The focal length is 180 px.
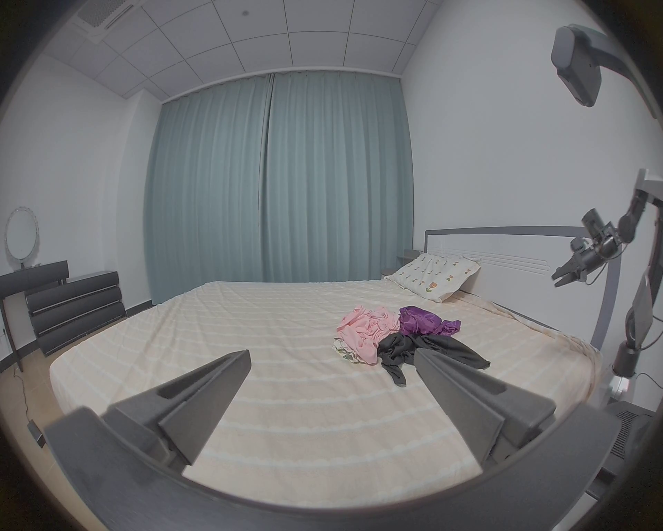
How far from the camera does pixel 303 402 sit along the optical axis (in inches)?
13.89

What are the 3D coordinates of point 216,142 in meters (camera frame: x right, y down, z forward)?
(-1.300, -1.400, 1.587)

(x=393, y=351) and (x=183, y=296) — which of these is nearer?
(x=393, y=351)

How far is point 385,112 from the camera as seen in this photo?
1653 mm

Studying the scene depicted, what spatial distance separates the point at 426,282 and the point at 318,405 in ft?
3.323

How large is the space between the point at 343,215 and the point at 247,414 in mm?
1732

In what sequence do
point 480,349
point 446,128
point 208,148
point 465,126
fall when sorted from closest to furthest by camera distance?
point 480,349 → point 465,126 → point 446,128 → point 208,148

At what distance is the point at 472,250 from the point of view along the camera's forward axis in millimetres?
974

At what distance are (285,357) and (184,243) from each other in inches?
80.75

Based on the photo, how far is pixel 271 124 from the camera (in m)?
1.608

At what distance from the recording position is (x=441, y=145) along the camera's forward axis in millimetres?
1203

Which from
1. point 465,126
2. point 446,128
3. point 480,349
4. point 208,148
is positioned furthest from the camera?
point 208,148

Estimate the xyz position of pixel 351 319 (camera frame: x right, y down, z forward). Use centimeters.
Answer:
(7.4, 19.2, 62.0)

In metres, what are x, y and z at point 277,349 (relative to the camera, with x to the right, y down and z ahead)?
(-0.181, 0.289, 0.566)

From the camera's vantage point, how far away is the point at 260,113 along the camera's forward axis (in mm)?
1573

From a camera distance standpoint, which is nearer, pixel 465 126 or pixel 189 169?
pixel 465 126

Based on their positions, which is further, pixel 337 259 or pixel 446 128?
pixel 337 259

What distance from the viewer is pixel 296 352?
0.551 meters

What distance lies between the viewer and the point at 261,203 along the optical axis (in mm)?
1723

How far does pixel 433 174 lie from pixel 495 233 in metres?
0.877

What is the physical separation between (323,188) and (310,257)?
2.362 ft

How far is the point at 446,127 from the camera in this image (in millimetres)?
1084

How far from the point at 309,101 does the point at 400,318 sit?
7.690ft
